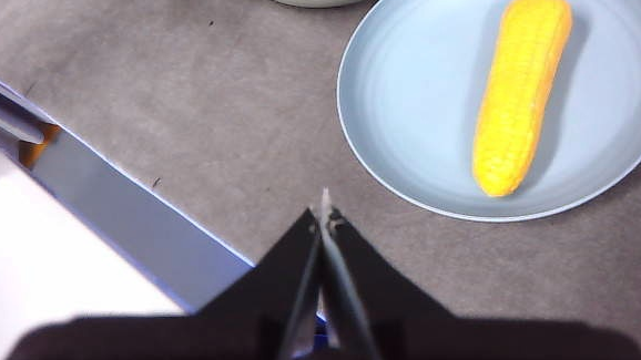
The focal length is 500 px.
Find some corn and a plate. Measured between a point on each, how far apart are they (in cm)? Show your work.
Corn: pixel (521, 90), depth ≈ 28.5 cm
Plate: pixel (403, 103), depth ≈ 34.9 cm
Gap in the image plane ≈ 5.7 cm
Depth gap = 34.9 - 28.5 = 6.4 cm
Straight-line distance = √(gap in the image plane² + depth gap²) = √(5.7² + 6.4²) = 8.6 cm
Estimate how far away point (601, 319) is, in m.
0.254
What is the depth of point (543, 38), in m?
0.296
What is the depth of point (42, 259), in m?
0.397
